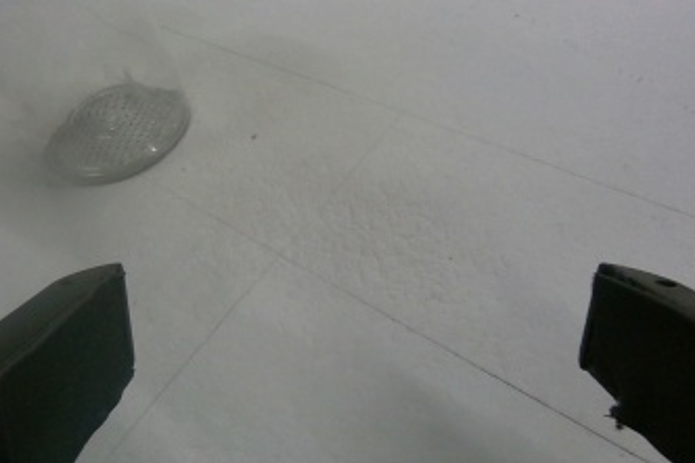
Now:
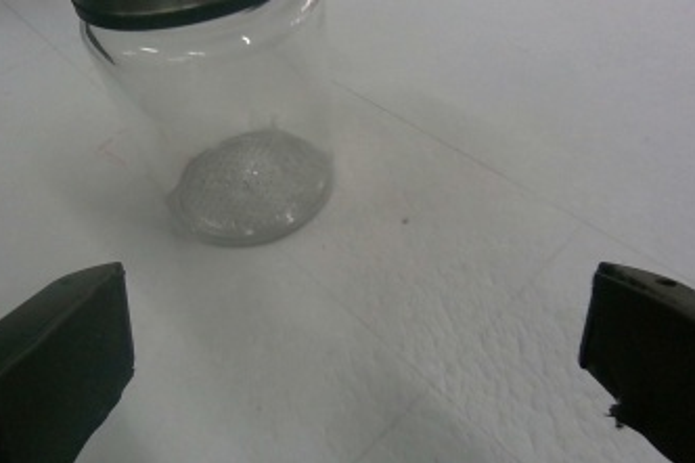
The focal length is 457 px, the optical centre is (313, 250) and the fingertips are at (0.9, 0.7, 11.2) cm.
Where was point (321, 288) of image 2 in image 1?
[184, 201]
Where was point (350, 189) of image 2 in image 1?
[205, 120]
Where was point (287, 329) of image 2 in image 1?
[156, 238]
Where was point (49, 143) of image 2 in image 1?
out of view
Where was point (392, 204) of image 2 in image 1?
[242, 125]
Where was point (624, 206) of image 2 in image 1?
[434, 95]
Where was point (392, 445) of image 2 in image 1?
[249, 304]
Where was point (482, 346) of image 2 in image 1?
[320, 218]
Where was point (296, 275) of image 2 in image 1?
[161, 196]
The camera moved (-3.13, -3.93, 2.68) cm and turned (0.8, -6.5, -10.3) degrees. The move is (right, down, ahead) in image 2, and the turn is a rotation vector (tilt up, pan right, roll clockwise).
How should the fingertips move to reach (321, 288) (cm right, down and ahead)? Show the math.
Match in image 1: (184, 201)
Lens distortion: small
With the camera's turn undone = (184, 201) rotated by (-0.8, 6.5, 10.3) degrees = (248, 191)
Parallax in y = 191 - 288 = -97 px
Pixels from centre = 191 - 250 = -59 px
Depth = (focal length × move down - pixels from centre × move ahead) / parallax = (457 × (-3.93) - (-59) × 2.68) / (-97) = (-1796.01 - (-158.12)) / (-97) = -1637.89 / (-97) = 16.9 cm
Right of the camera = (x - centre x) × depth / focal length = (321 - 313) × 16.9 / 457 = 0.3 cm
Down from the camera = (y - centre y) × depth / focal length = (288 - 250) × 16.9 / 457 = 1.4 cm
Offset = (right, down, depth) - fingertips = (0.3, 1.4, 16.9) - (0.9, 0.7, 11.2) = (-0.6, 0.7, 5.7) cm
If I closed now, would that point be between the fingertips? no
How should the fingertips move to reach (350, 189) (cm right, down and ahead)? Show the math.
Match in image 1: (205, 120)
Lens distortion: small
With the camera's turn undone = (205, 120) rotated by (-0.8, 6.5, 10.3) degrees = (282, 117)
Parallax in y = 117 - 189 = -72 px
Pixels from centre = 117 - 250 = -133 px
Depth = (focal length × move down - pixels from centre × move ahead) / parallax = (457 × (-3.93) - (-133) × 2.68) / (-72) = (-1796.01 - (-356.44)) / (-72) = -1439.57 / (-72) = 20.0 cm
Right of the camera = (x - centre x) × depth / focal length = (350 - 313) × 20.0 / 457 = 1.6 cm
Down from the camera = (y - centre y) × depth / focal length = (189 - 250) × 20.0 / 457 = -2.7 cm
Offset = (right, down, depth) - fingertips = (1.6, -2.7, 20.0) - (0.9, 0.7, 11.2) = (0.7, -3.4, 8.8) cm
If I closed now, would that point be between the fingertips? no
